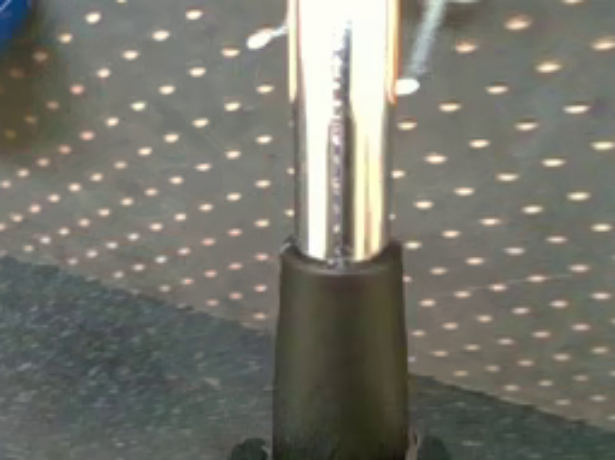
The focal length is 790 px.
the depth at the chrome shaft? Give it in centimetres. Answer "NOT_FOUND" if you can't see it. -> 7.4
How much distance separates the camera from the point at (379, 124)? Give it in centimetres. -> 7.8
